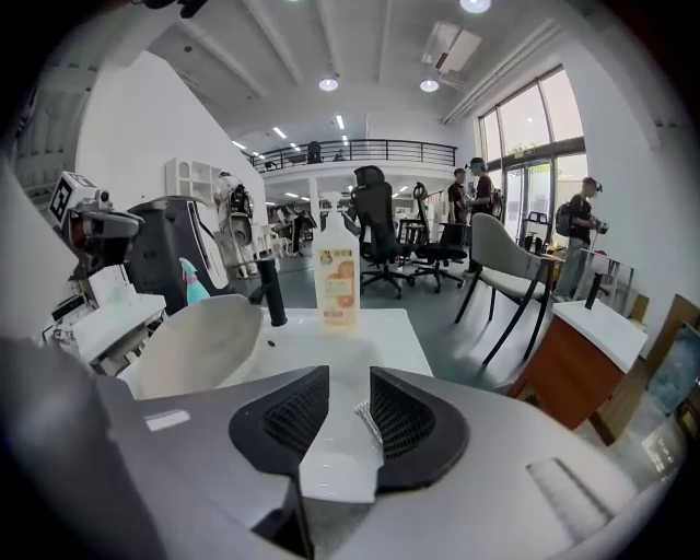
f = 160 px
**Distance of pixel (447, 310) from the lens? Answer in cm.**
132 centimetres

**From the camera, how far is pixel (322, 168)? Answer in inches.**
195 inches

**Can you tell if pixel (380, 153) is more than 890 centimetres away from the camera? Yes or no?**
No

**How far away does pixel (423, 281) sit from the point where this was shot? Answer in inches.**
76 inches

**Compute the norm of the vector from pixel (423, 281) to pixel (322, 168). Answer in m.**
5.31 metres

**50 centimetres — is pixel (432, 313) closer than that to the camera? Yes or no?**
No

